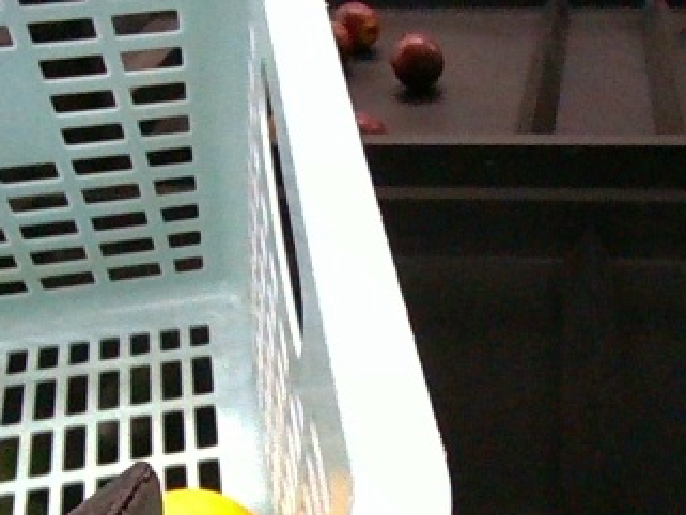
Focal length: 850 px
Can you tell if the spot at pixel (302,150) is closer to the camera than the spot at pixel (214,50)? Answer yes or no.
Yes.
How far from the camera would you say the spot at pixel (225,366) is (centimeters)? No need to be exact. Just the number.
38
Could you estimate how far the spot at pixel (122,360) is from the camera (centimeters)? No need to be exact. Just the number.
39
